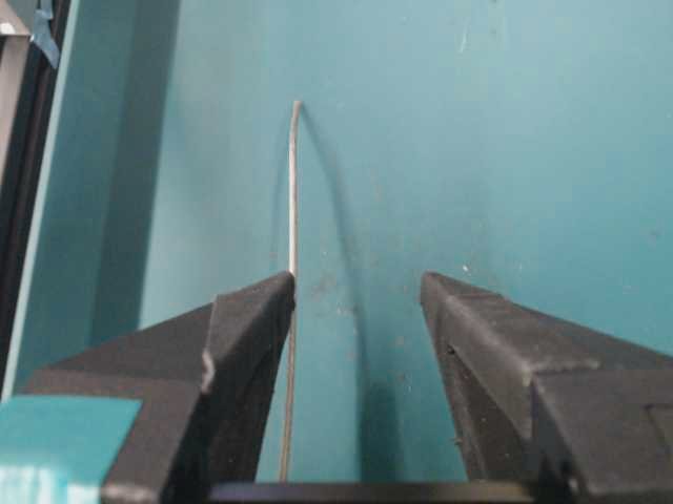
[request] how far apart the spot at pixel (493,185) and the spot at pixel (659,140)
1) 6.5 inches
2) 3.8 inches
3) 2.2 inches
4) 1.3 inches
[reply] 3
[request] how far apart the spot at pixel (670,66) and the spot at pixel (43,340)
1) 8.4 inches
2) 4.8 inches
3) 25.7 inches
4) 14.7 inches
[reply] 1
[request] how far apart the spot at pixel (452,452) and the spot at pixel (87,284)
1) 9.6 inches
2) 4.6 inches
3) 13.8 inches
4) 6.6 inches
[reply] 2
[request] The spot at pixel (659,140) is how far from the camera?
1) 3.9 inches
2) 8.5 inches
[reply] 2
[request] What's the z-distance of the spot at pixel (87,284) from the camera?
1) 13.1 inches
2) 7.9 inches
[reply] 2
